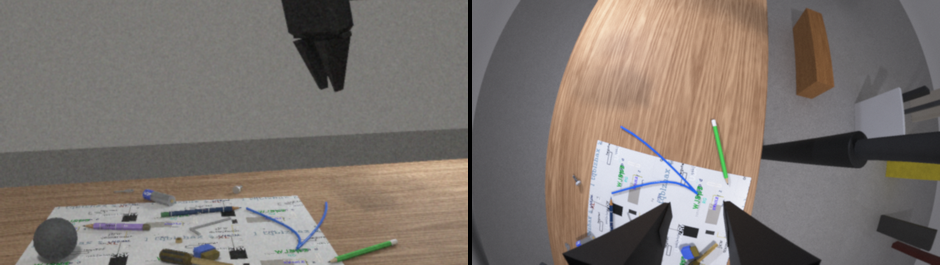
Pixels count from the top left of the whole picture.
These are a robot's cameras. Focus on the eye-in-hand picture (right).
Q: How much lateral travel brings the tool tip in line with the battery near (585, 239)? Answer in meters. Roughly is fine. Just the number. Positive means left.
A: 0.27
Q: Distance the end effector must still advance to come level with the screwdriver near (703, 255)? Answer in meters. Roughly is fine. Just the number.
A: 0.16
Q: How far is the pencil near (720, 150) from me, looking through this camera? Answer in meters. Roughly is fine. Just the number.
A: 0.32
Q: I'm aiming for the bolt near (577, 182): left or right from here?
A: left
Q: sideways and vertical correction to aim the gripper at the plug near (689, 252)? Answer in meters. Roughly is fine. Just the number. Positive means left and up.
A: (0.03, -0.21)
Q: how far left or right do the fingers have to go to be in line with the pencil near (720, 150)
Answer in meters. Roughly is fine. Just the number. Use signs: + is left.
A: -0.03
Q: Relative to the claw's center line in the wrist camera, how far up or down is the battery near (585, 239)? Answer in meters. Roughly is fine. Just the number. Positive means up.
A: -0.22
